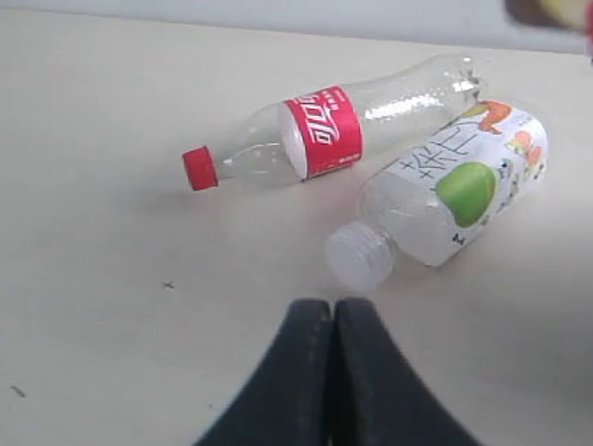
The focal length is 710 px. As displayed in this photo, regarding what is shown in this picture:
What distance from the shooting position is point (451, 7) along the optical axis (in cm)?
71.6

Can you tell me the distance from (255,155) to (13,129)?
26.9cm

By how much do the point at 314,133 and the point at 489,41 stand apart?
297 mm

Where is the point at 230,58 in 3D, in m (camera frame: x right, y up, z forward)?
(-0.070, 0.175, 0.750)

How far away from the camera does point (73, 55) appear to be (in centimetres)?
79.3

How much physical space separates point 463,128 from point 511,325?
0.133 metres

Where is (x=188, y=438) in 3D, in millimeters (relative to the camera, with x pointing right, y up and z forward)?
(-57, -114, 400)

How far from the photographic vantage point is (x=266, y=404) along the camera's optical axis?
3.38 inches

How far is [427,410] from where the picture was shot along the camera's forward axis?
8.4 centimetres

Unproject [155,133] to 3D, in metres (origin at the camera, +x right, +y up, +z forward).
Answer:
(-0.128, 0.081, 0.647)

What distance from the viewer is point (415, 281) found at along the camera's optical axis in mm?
466

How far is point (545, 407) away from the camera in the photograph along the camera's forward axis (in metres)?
0.386

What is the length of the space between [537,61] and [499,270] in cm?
30.0

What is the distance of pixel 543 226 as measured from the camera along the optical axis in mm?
493

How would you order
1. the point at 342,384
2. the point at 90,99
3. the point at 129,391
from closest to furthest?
the point at 342,384, the point at 129,391, the point at 90,99

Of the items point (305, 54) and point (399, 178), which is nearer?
point (399, 178)

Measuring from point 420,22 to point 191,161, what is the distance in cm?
34.0

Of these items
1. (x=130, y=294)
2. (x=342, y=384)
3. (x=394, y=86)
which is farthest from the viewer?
(x=394, y=86)

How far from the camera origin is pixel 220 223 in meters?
0.536

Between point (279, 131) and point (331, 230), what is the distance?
3.57 inches

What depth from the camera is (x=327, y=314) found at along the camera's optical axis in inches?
4.36

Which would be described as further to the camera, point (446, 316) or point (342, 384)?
point (446, 316)

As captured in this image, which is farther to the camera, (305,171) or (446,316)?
(305,171)
